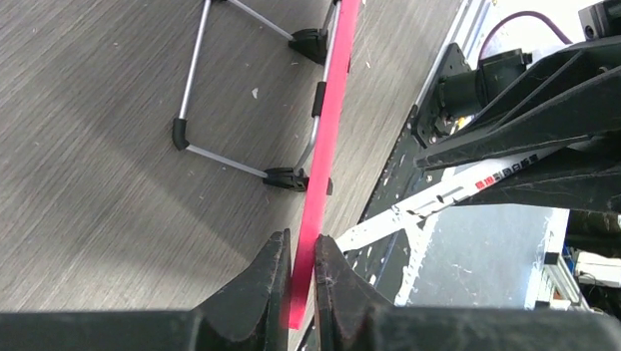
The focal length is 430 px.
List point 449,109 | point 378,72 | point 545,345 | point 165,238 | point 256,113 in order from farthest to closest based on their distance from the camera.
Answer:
point 449,109
point 378,72
point 256,113
point 165,238
point 545,345

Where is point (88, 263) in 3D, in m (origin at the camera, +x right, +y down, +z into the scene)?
(-0.158, 0.063, 0.301)

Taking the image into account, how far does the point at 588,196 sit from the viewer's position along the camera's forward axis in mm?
152

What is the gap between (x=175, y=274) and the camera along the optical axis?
345mm

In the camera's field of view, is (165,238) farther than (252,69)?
No

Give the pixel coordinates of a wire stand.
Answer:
[223,78]

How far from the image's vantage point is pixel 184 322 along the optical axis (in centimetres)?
3.9

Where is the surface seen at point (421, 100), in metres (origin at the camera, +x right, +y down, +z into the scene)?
(0.158, -0.107, 0.616)

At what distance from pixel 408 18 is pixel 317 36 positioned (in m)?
0.236

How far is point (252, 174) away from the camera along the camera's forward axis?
15.95 inches

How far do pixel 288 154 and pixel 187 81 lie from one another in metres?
0.123

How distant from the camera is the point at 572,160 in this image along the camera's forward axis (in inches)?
6.36

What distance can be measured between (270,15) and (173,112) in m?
0.154

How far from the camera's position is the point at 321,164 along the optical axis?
0.467ft

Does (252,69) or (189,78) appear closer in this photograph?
(189,78)

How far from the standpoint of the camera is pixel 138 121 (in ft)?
1.101

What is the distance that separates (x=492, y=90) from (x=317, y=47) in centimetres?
25.6

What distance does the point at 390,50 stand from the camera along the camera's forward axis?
1.894 feet
